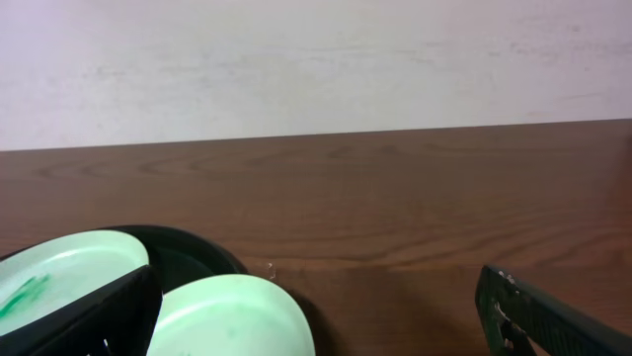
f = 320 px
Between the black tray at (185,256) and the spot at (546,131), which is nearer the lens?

the black tray at (185,256)

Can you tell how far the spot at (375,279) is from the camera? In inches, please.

12.1in

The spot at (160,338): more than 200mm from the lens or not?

yes

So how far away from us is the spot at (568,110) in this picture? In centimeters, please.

56.6cm

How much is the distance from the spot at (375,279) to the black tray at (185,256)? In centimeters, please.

20.4cm

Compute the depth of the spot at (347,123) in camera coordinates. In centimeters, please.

58.9cm

